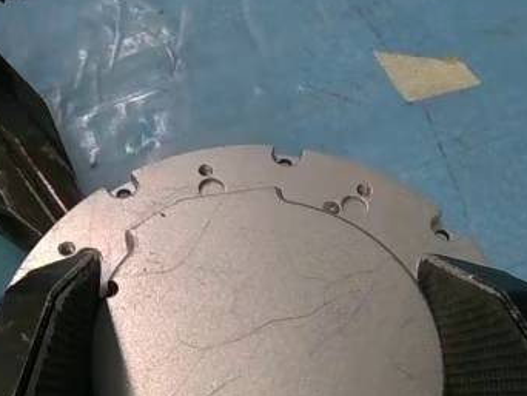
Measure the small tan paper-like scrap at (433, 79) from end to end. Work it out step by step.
True size ≈ 2.9 cm
Edge pixels: (388, 75), (478, 84)
Apparent size = √((478 - 388)² + (84 - 75)²) = 90 px
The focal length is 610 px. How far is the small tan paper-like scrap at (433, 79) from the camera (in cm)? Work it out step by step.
Depth = focal length · true size / apparent size = 610 · 2.9 / 90 = 19.7 cm
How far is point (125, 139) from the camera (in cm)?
21.7
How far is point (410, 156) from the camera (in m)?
0.186
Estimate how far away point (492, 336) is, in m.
0.079
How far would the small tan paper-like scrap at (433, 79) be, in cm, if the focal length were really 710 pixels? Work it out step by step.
Depth = focal length · true size / apparent size = 710 · 2.9 / 90 = 22.9 cm
